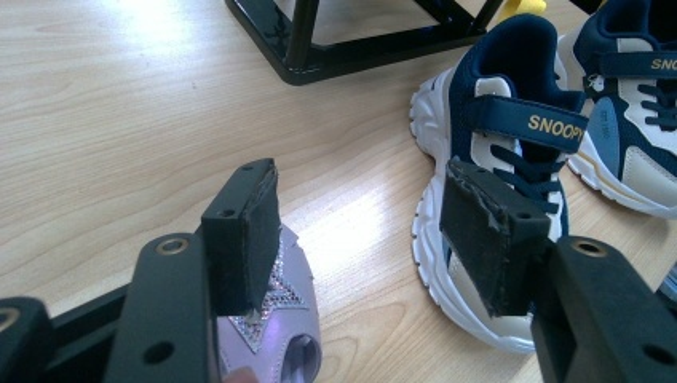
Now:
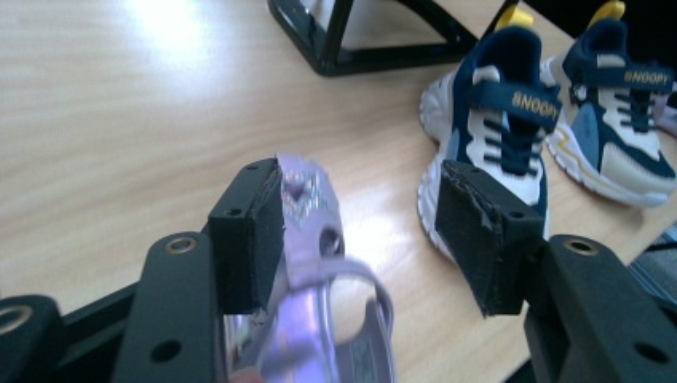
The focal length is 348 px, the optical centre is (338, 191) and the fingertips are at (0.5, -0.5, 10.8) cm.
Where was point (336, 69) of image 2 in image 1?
[307, 74]
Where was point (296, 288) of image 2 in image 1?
out of view
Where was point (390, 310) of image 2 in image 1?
out of view
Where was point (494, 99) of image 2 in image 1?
[504, 123]
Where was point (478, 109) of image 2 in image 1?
[483, 134]
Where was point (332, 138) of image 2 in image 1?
[306, 167]
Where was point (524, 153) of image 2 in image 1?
[542, 186]
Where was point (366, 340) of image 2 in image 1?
out of view
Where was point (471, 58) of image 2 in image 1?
[471, 59]
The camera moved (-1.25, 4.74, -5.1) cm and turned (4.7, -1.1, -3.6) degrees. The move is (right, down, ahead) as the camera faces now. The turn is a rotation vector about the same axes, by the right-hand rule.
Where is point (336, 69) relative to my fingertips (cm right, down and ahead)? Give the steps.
In image 1: (307, 74)
Lens distortion: small
Corrected for the turn = (307, 74) rotated by (-4.7, 1.1, 3.6) degrees = (321, 104)
Disparity in y = 104 - 69 = 35 px
Pixels from centre = 104 - 191 = -87 px
Depth = (focal length * move down - pixels from centre * move ahead) / disparity = (348 * 4.74 - (-87) * (-5.1)) / 35 = (1649.52 - 443.7) / 35 = 1205.82 / 35 = 34.5 cm
Right of the camera = (x - centre x) * depth / focal length = (336 - 338) * 34.5 / 348 = -0.2 cm
Down from the camera = (y - centre y) * depth / focal length = (69 - 191) * 34.5 / 348 = -12.1 cm
Offset = (right, down, depth) - fingertips = (-0.2, -12.1, 34.5) - (0.5, -0.5, 10.8) = (-0.7, -11.6, 23.7) cm
Between the fingers? no
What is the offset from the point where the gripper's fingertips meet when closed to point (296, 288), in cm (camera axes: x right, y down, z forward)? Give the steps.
In image 1: out of view, so can't triangulate
Estimated depth: about 13.6 cm
Right of the camera = (x - centre x) * depth / focal length = (296 - 338) * 13.6 / 348 = -1.6 cm
Down from the camera = (y - centre y) * depth / focal length = (288 - 191) * 13.6 / 348 = 3.8 cm
Offset = (right, down, depth) - fingertips = (-1.6, 3.8, 13.6) - (0.5, -0.5, 10.8) = (-2.1, 4.3, 2.8) cm
Between the fingers? no
